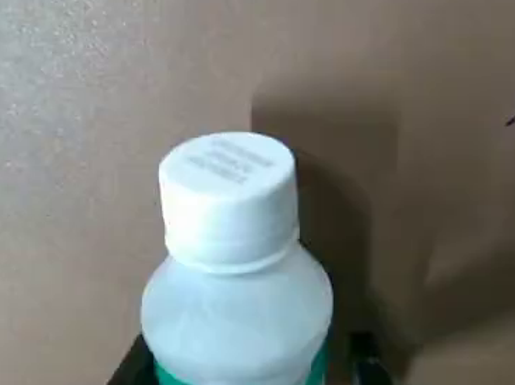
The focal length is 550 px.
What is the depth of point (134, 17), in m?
0.125
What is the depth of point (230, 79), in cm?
12.8
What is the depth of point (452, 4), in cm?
11.1
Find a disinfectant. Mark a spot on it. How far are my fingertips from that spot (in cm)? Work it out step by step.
Where the fingertips would meet: pixel (260, 353), depth ~ 15.6 cm
Disinfectant: pixel (237, 307), depth ~ 11.2 cm
Forward = object depth - fingertip depth = 11.2 - 15.6 = -4.4 cm
Right of the fingertips ~ -0.2 cm
Down from the fingertips ~ -2.5 cm
Total distance = sqrt(forward**2 + right**2 + down**2) = sqrt((-4.4)**2 + (-0.2)**2 + (-2.5)**2) = 5.1 cm
